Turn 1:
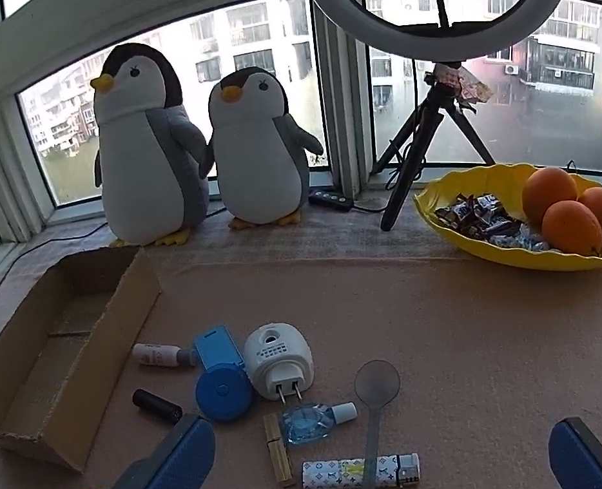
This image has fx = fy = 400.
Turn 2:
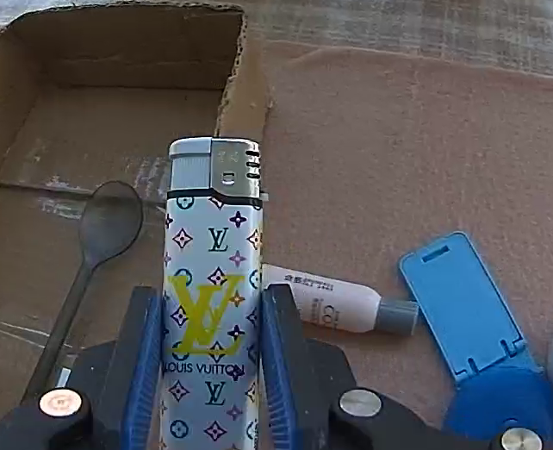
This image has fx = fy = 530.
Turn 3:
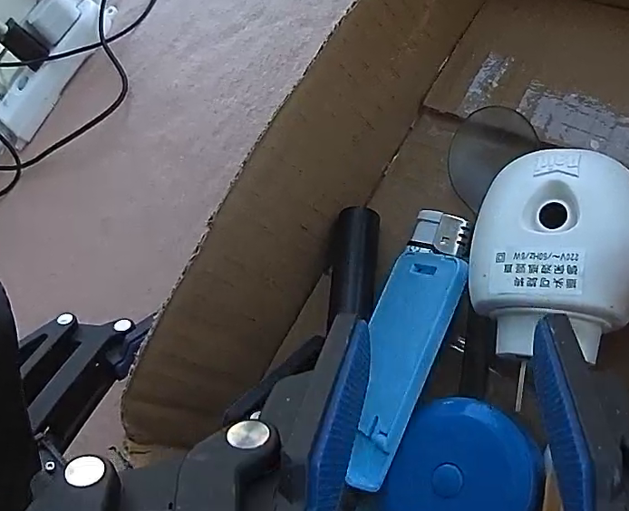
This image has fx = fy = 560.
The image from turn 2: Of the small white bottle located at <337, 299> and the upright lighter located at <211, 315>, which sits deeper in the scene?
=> The farther one is the small white bottle.
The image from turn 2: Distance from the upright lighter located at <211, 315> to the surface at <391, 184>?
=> About 16.7 centimeters, straight-line.
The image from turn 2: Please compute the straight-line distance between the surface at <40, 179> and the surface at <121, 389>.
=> Close to 23.9 centimeters.
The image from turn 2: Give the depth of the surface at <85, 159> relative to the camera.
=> Estimated at 28.7 centimeters.
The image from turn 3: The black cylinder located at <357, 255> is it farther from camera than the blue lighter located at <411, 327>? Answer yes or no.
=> Yes.
